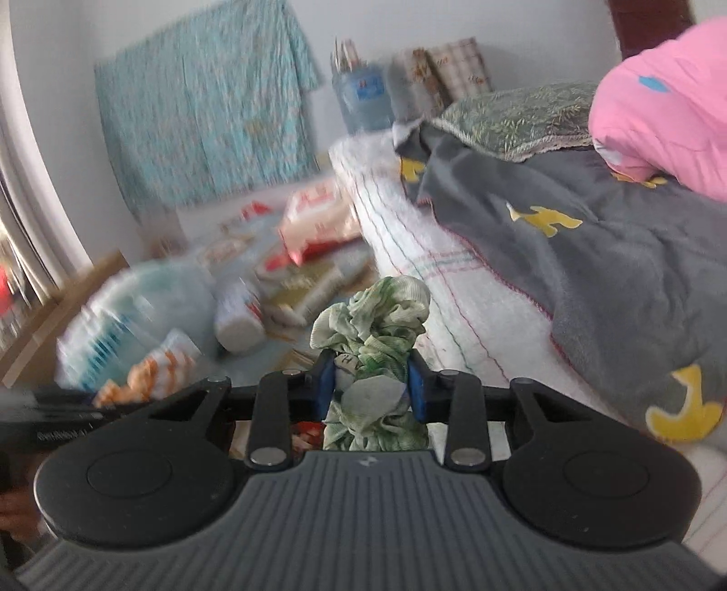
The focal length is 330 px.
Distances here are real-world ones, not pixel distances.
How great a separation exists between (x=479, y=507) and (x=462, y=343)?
0.146 meters

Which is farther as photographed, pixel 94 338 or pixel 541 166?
pixel 541 166

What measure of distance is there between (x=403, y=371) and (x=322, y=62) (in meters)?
1.838

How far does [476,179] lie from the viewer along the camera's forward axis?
359 mm

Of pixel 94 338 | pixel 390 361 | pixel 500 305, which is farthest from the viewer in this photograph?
pixel 94 338

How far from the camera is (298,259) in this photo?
1.445 feet

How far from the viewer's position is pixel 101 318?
274mm

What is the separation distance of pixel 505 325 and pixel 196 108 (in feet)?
6.529

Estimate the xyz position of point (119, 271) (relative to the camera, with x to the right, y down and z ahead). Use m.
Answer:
(-0.406, -0.010, 0.463)

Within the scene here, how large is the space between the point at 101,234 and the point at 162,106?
0.801m

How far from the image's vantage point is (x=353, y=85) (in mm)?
1442

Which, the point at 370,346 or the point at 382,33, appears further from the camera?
the point at 382,33

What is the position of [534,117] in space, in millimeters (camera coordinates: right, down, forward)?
(307, -286, 509)

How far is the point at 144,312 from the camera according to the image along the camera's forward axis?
28.7cm

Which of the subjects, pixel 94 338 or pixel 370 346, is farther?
pixel 94 338

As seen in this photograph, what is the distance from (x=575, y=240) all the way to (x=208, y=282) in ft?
1.215

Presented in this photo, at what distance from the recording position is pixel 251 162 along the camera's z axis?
1.792 metres

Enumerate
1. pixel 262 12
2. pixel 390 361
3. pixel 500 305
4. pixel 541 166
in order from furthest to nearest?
1. pixel 262 12
2. pixel 541 166
3. pixel 500 305
4. pixel 390 361

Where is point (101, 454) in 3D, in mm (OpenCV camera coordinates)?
(-53, 36, 46)

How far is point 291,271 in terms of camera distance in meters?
0.433

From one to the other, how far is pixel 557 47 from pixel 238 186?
6.888 ft

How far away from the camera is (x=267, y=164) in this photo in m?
1.814

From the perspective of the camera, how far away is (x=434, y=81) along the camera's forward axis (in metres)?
1.481
